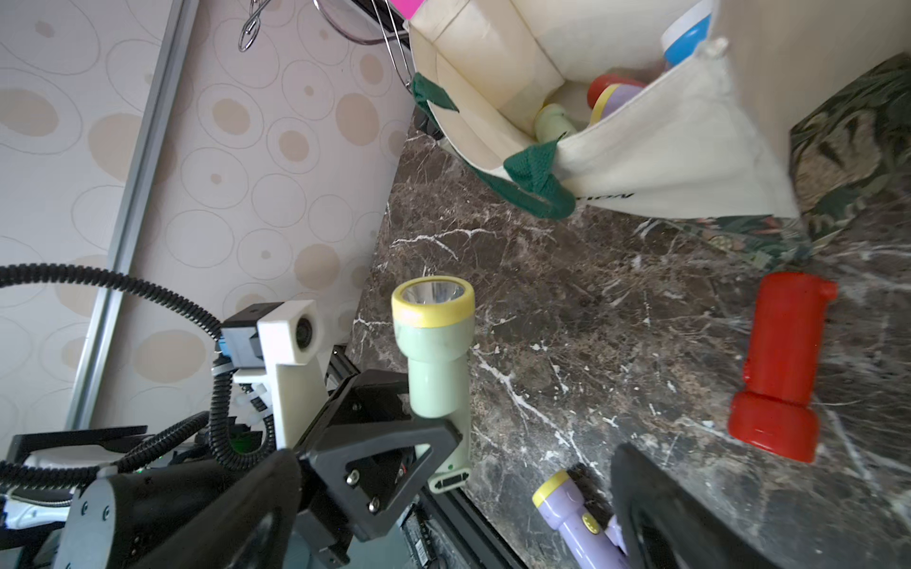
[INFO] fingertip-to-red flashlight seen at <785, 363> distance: 26.5 cm
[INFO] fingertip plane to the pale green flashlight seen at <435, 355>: 7.2 cm
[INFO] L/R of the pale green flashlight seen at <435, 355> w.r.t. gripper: left
